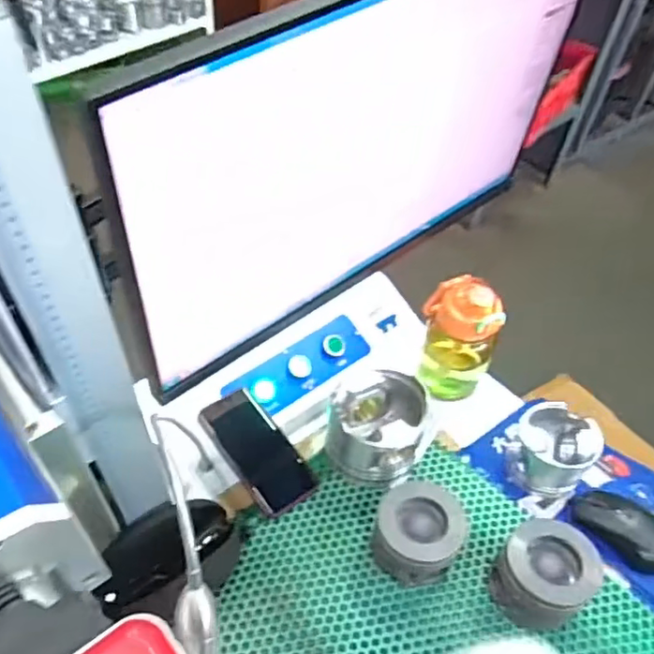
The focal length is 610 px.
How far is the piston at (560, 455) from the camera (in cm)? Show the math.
Endpoints: (555, 401), (555, 497)
Actual size ≈ 11.7 cm
Size in pixels = 497 - 401 = 96 px
Distance = focal length × actual size / size in pixels = 610 × 11.7 / 96 = 74.3 cm
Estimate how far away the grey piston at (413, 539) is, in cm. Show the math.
Endpoints: (418, 480), (418, 585)
Actual size ≈ 11.3 cm
Size in pixels = 585 - 480 = 105 px
Distance = focal length × actual size / size in pixels = 610 × 11.3 / 105 = 65.6 cm
